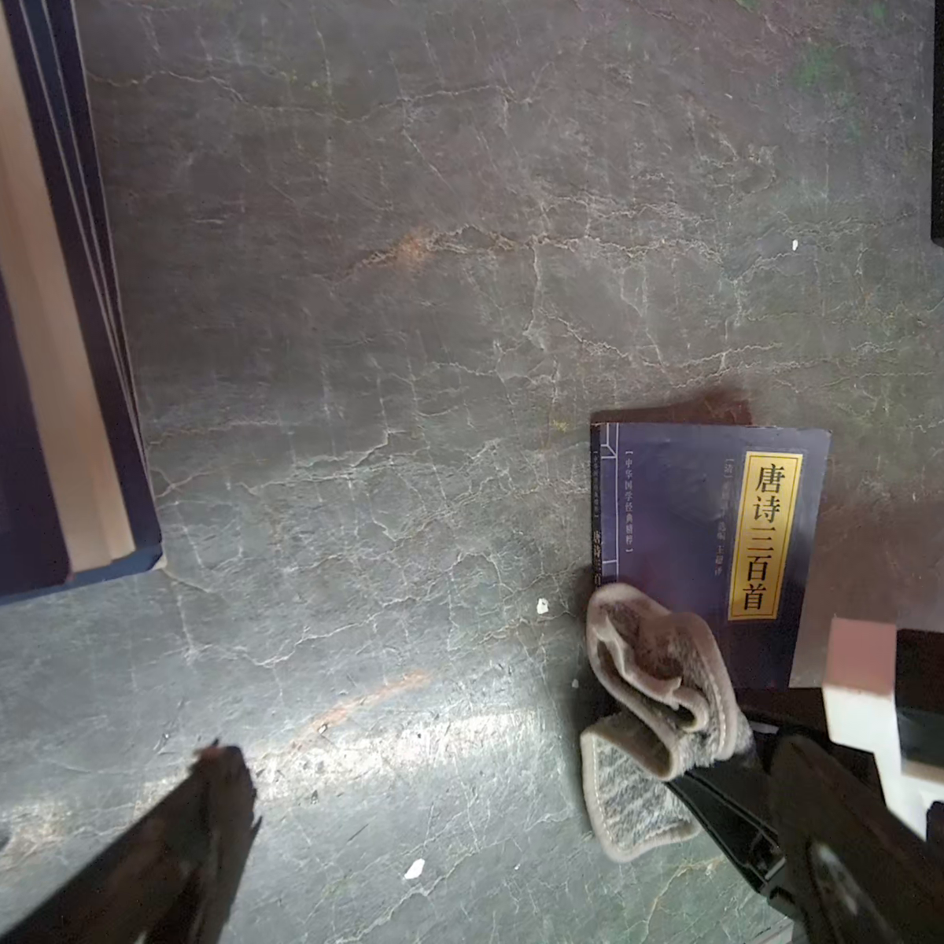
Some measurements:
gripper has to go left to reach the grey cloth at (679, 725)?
No.
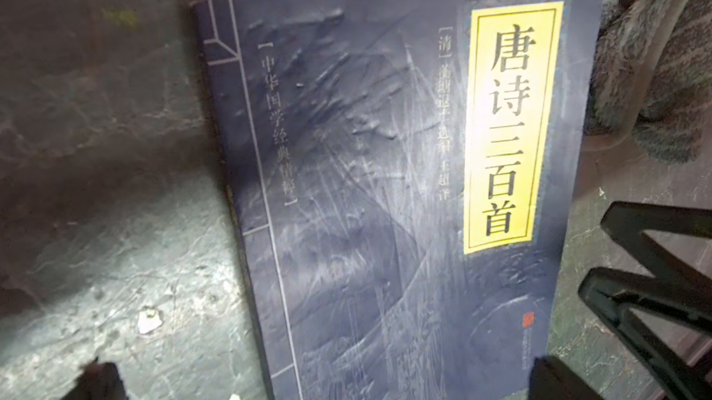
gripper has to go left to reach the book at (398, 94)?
No.
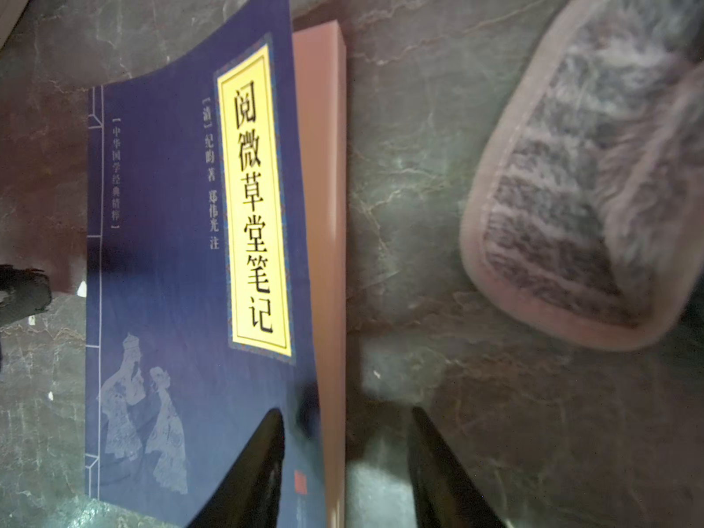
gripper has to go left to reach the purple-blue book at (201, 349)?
Yes.
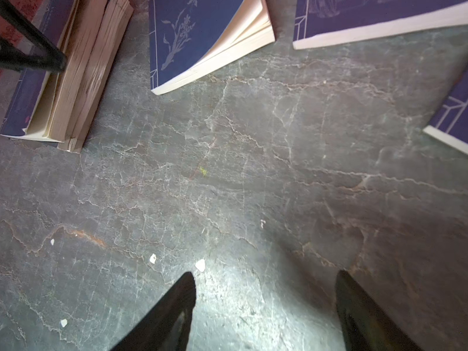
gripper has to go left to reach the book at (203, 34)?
Yes.
